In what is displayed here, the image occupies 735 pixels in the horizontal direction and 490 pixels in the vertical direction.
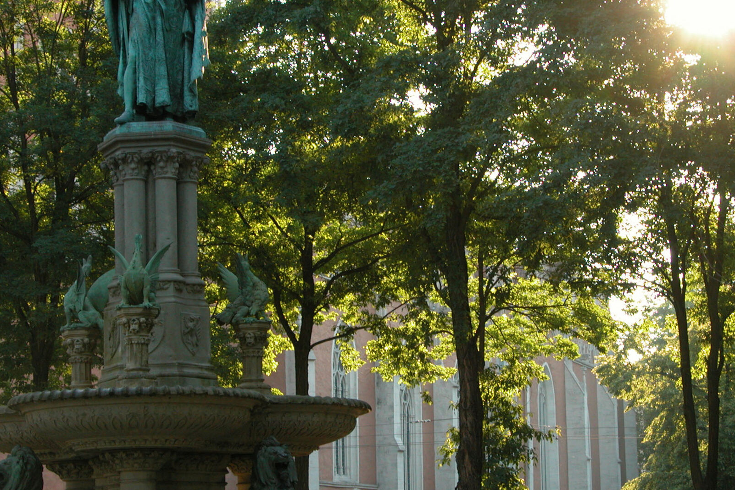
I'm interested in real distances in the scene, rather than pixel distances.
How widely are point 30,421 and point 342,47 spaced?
1331 cm

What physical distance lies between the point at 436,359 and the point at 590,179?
13174mm

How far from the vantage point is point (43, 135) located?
863 inches

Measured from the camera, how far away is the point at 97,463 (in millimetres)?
11332

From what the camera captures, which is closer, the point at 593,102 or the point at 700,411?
the point at 593,102

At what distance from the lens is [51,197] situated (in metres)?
23.1

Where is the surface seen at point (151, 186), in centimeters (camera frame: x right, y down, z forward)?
(-218, -59, 1203)

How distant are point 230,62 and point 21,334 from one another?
6.43 meters

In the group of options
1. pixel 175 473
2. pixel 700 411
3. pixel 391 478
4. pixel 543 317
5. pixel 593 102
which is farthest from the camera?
pixel 391 478

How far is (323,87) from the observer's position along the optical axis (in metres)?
23.0

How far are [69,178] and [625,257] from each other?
10219mm

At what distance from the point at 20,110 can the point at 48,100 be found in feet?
1.87

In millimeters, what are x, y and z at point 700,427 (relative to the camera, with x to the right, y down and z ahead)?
(10556, 5798, 37553)

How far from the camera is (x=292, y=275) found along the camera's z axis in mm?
24789

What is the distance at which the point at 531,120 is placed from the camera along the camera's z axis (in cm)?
2149

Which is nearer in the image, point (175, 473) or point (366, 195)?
point (175, 473)

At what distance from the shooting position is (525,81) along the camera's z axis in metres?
18.3

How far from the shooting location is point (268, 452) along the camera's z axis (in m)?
10.9

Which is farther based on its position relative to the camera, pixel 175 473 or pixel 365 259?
pixel 365 259

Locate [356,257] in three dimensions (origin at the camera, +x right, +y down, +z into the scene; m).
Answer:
(-0.22, 0.26, 24.68)

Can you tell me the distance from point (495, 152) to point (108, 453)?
10037mm

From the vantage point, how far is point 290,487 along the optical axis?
10901 mm

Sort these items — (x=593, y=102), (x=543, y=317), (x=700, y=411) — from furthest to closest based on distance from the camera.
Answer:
(x=700, y=411), (x=543, y=317), (x=593, y=102)
